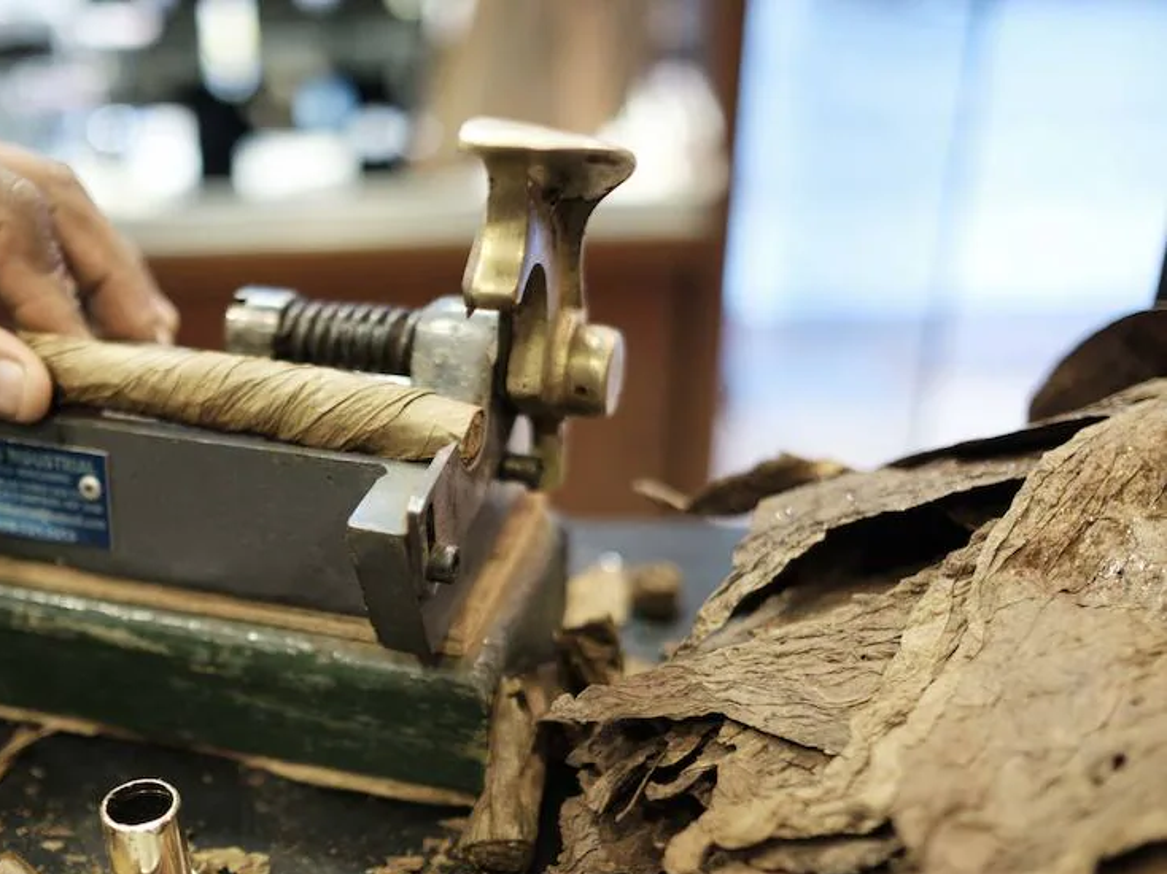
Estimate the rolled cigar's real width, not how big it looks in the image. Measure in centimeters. 1.7 centimeters.
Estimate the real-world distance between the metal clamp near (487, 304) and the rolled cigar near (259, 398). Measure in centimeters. 6.0 centimeters.
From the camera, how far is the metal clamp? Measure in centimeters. 41.3 centimeters.
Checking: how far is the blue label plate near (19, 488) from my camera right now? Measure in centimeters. 45.9 centimeters.
